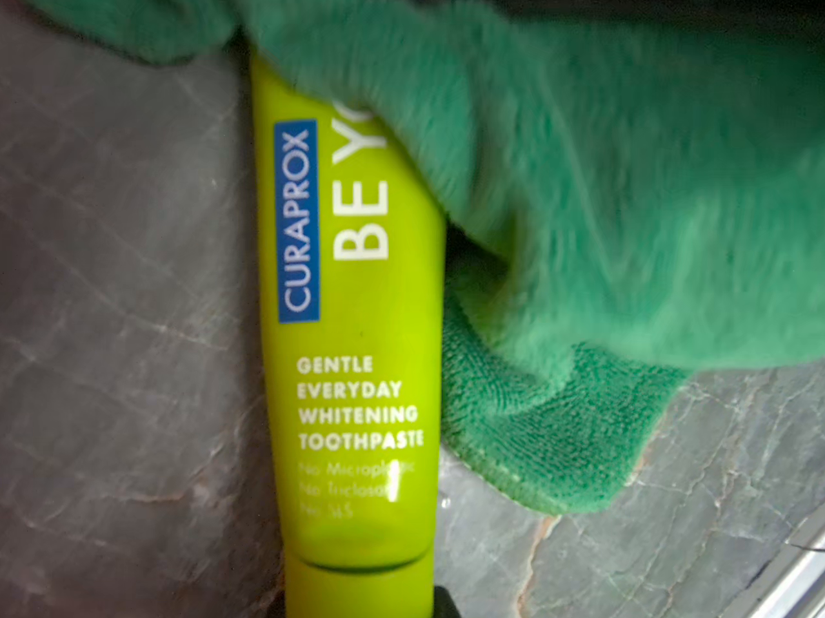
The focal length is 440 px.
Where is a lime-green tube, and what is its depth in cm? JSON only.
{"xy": [352, 220], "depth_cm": 7.5}
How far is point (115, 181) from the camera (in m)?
0.084
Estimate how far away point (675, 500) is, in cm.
11.8
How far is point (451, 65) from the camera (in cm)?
7.2
